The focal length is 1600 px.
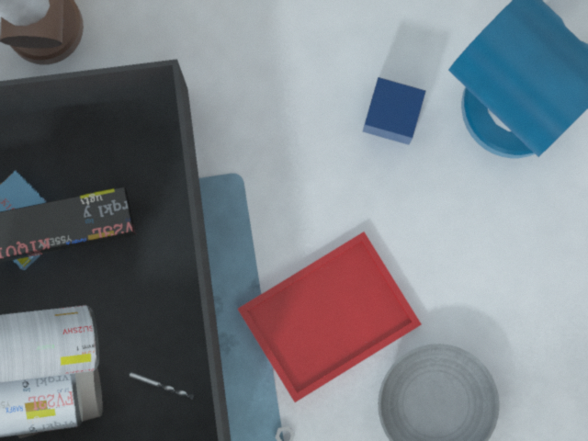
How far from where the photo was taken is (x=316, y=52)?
178.2 centimetres

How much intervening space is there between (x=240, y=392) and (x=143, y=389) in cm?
10.5

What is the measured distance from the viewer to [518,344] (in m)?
1.753

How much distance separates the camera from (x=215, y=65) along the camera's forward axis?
5.840ft

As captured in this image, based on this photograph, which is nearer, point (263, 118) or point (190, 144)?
point (190, 144)

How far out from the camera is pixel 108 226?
169.5 cm

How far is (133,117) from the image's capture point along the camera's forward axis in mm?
1770

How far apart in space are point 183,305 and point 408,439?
0.934 feet

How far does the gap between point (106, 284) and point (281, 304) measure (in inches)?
7.62

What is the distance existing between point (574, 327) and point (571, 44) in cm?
62.2

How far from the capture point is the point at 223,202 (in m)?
1.764

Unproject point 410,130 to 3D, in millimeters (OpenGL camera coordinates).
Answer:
(125, 96, -1719)

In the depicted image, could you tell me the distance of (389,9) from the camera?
5.860 feet

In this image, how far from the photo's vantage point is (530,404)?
5.731ft

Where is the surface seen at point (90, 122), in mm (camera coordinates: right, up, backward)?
(-225, 108, -1769)
